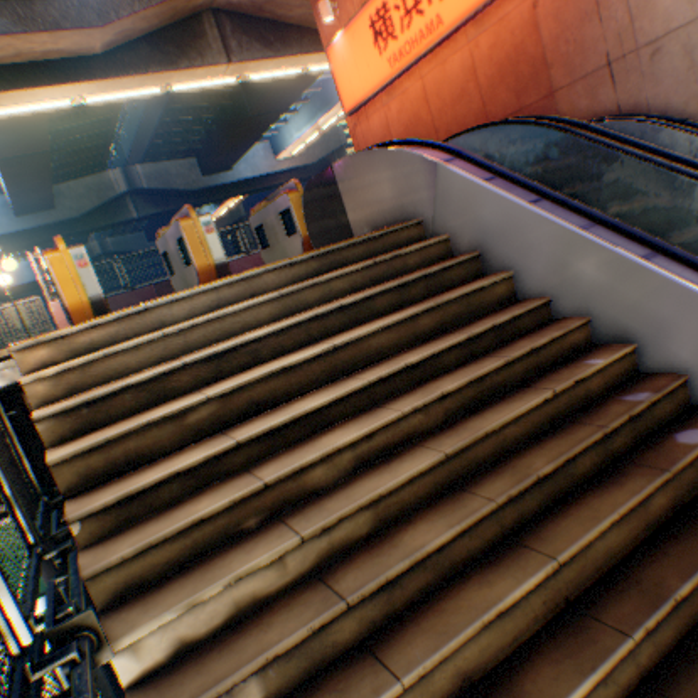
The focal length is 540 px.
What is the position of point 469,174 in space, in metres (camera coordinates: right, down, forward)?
(1.16, -1.67, 5.18)

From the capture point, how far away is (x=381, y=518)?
3119 millimetres

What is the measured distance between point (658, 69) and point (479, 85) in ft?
11.2

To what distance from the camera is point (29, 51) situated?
13.5m

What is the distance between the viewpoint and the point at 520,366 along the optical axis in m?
4.10

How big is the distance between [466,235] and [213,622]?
4073 millimetres

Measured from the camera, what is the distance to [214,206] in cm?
5350

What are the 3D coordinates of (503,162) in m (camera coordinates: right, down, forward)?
(2.03, -2.44, 7.10)

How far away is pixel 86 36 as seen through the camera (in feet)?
44.6

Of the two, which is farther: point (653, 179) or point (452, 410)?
point (653, 179)

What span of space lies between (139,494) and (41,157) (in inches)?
989

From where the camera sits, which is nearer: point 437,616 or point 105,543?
point 437,616

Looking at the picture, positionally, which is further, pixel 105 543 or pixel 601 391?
pixel 601 391

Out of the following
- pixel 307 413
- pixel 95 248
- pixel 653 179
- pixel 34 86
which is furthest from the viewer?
pixel 95 248

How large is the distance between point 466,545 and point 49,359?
3.39m

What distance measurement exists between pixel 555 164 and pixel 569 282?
2.65 m

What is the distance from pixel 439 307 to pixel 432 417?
123 centimetres

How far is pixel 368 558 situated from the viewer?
9.44ft

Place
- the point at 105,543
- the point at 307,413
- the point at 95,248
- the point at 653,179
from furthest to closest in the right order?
the point at 95,248 → the point at 653,179 → the point at 307,413 → the point at 105,543

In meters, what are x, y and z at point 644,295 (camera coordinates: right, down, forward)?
(2.19, -0.39, 3.94)

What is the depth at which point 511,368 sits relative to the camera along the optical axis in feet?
13.3

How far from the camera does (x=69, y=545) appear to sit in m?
3.35

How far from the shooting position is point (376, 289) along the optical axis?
4.74 metres
